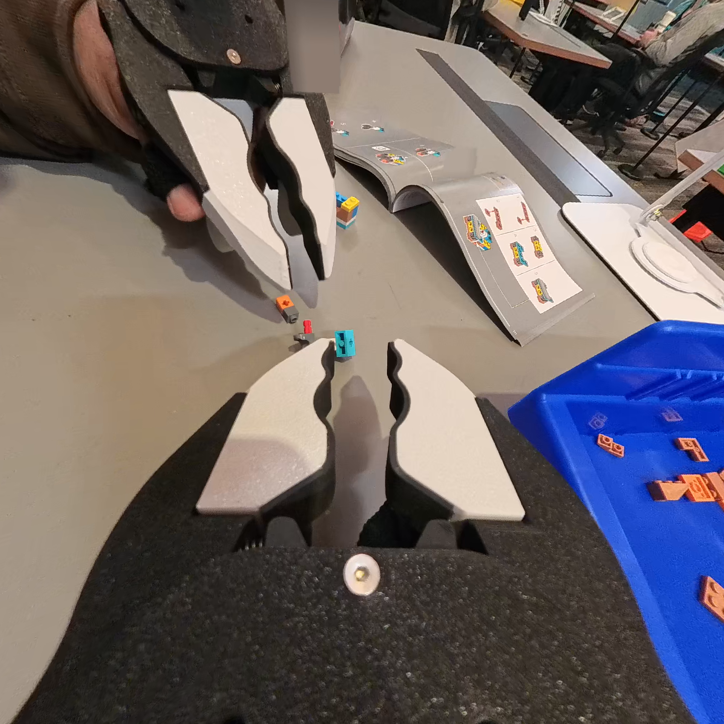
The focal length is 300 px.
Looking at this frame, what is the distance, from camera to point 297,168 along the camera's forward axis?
0.161m

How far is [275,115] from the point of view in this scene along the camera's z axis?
15.5 cm

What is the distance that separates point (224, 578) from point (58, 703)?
0.88 inches

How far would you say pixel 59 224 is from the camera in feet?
0.647

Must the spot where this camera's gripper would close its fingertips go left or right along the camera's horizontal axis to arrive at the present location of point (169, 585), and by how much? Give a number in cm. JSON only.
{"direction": "left", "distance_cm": 3.2}

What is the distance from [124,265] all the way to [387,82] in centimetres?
48.0

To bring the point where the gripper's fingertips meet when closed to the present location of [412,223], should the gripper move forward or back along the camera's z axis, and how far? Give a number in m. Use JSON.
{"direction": "forward", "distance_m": 0.142}

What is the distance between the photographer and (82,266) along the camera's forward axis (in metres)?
0.186

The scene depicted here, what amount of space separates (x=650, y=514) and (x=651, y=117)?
603.8 cm

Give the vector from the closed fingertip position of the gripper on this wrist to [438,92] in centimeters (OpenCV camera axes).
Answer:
(12.1, -41.8, 33.6)

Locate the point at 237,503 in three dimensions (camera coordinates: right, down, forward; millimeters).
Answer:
(-26, 30, 64)

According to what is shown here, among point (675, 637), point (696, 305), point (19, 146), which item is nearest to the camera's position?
point (675, 637)

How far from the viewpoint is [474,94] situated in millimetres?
514

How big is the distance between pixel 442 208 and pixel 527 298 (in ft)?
0.342

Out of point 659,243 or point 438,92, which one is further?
point 438,92

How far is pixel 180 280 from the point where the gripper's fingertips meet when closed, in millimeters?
136

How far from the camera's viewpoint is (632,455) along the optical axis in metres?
0.203

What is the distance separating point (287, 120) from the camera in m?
0.158

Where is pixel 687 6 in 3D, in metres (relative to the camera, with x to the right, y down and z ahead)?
(3.377, -3.685, 3.150)

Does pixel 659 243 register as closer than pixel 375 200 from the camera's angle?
No

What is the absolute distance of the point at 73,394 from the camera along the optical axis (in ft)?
0.491

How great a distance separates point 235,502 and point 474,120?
1.916ft

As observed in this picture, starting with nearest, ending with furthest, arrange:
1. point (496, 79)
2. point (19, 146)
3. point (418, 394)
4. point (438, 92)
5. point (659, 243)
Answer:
1. point (418, 394)
2. point (19, 146)
3. point (659, 243)
4. point (438, 92)
5. point (496, 79)

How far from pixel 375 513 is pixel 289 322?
0.124 meters

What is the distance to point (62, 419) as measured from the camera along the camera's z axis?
0.469 feet

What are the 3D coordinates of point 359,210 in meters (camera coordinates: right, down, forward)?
(-0.002, -0.139, 0.279)

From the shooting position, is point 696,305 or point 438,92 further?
point 438,92
